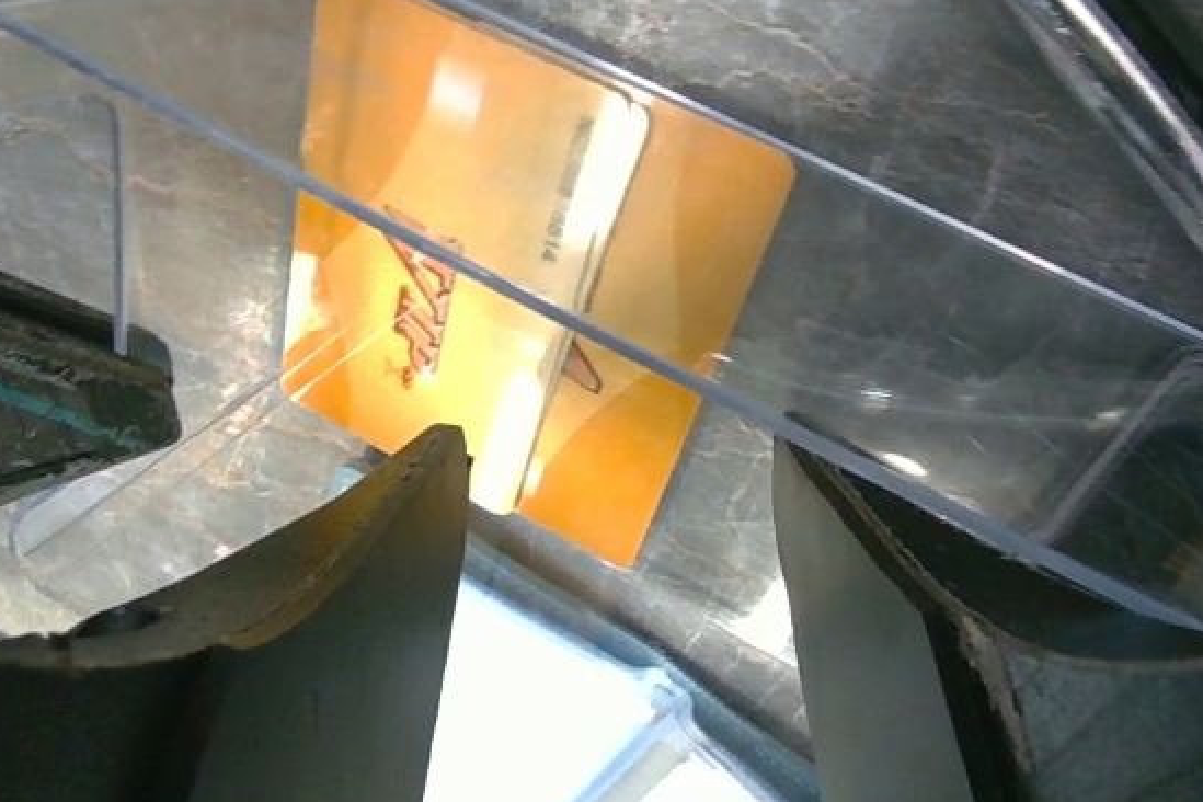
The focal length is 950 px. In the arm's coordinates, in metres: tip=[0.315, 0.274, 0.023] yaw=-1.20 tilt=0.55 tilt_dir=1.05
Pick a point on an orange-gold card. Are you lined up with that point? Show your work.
Orange-gold card: pixel (597, 193)
Going straight down, the gripper lands at: (651, 401)
Offset right in the picture ≈ -0.008 m
Offset up in the picture ≈ 0.037 m
Picture right, in the arm's axes = (cos(yaw), sin(yaw)) = (cos(-1.20), sin(-1.20)) = (0.362, -0.932)
Picture up, in the arm's axes = (-sin(yaw), cos(yaw)) = (0.932, 0.362)
Move = offset right · picture right + offset up · picture up = -0.008 · (0.362, -0.932) + 0.037 · (0.932, 0.362) = (0.032, 0.021) m
New position = tip + move = (0.315, 0.274) + (0.032, 0.021) = (0.347, 0.295) m
Distance to move = √(0.032² + 0.021²) = 0.038 m
Lined up (within 0.02 m)? 0.038 ≥ 0.02, so no
